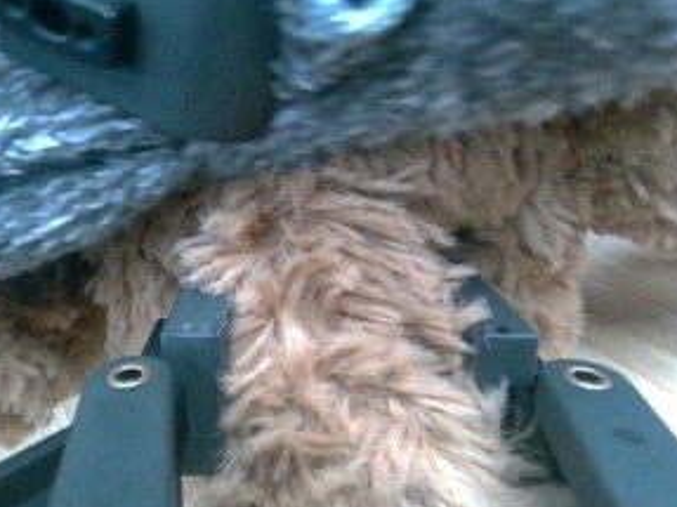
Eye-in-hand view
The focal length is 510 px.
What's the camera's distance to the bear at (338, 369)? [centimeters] 7.3 cm
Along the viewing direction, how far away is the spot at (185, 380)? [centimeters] 7.2 cm
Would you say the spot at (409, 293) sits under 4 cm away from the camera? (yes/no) no
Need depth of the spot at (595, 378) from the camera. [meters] 0.075 m
